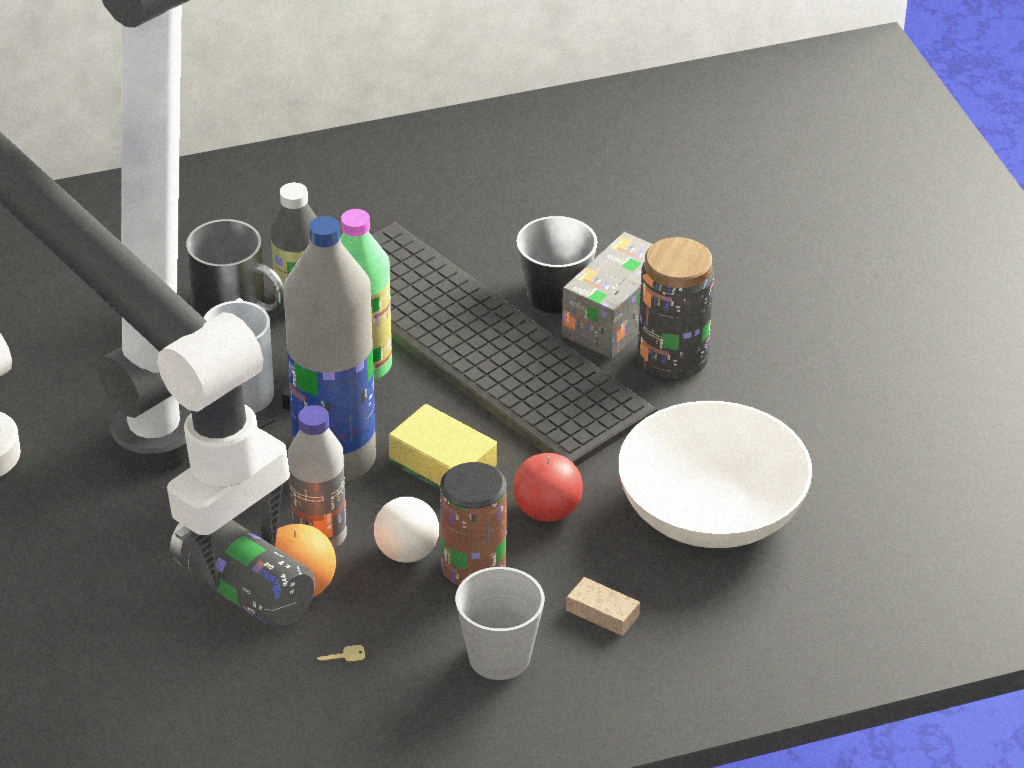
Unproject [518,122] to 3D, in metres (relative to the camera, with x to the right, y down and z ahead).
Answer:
(0.008, -0.319, 3.507)

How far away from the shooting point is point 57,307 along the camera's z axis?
3240mm

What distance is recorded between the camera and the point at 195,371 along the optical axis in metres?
2.54

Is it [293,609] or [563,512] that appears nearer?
[293,609]

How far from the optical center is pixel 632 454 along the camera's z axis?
300.5 cm

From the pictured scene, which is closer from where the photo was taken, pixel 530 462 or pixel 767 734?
pixel 767 734

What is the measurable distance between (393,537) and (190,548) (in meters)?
0.28

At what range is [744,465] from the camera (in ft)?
9.97

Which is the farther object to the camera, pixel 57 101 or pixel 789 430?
pixel 57 101

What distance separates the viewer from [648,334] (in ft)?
10.25

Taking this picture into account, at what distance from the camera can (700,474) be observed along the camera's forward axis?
9.963ft

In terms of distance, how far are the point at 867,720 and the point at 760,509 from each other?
0.29 m

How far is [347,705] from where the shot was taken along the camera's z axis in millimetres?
2797

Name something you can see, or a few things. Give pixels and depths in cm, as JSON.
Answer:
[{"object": "bowl", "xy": [714, 473], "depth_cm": 303.8}, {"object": "ball", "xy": [406, 529], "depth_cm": 289.8}]

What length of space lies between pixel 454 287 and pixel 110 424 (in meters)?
0.44

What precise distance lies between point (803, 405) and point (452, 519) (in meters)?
0.48

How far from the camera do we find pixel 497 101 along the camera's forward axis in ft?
11.61

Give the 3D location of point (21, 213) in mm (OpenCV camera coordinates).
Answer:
(-453, -157, 2658)
